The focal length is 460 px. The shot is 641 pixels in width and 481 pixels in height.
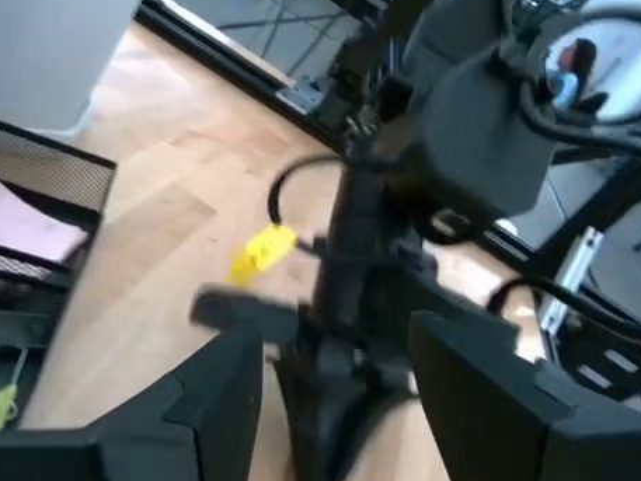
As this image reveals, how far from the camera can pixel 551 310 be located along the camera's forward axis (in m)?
0.576

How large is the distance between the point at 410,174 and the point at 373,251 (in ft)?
0.186

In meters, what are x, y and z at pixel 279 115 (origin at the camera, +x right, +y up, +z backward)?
(-0.059, 0.176, -0.641)

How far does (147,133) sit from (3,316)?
0.263m

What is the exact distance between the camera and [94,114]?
16.34 inches

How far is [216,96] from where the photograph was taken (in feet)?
1.915

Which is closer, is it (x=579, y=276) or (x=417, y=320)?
(x=417, y=320)

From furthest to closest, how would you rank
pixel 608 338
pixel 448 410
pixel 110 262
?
pixel 608 338 > pixel 110 262 > pixel 448 410

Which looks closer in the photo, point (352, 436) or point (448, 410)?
point (448, 410)

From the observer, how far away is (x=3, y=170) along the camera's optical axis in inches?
10.91

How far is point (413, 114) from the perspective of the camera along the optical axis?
0.645ft

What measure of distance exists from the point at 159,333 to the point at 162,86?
0.360m

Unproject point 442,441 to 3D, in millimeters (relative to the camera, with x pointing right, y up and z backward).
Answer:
(24, -39, -89)

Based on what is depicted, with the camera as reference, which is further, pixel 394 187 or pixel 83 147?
pixel 83 147

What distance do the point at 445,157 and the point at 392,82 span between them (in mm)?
83

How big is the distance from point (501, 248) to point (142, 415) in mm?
660

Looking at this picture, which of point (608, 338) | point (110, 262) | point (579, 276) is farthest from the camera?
point (608, 338)

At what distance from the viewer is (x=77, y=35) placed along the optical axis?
0.283 metres

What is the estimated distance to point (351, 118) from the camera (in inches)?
25.31

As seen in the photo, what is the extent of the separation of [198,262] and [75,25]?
0.579 feet

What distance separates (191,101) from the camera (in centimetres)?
53.6

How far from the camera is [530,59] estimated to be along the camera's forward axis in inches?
7.73

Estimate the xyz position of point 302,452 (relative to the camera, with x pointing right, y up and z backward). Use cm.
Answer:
(-1.0, -11.5, -24.4)
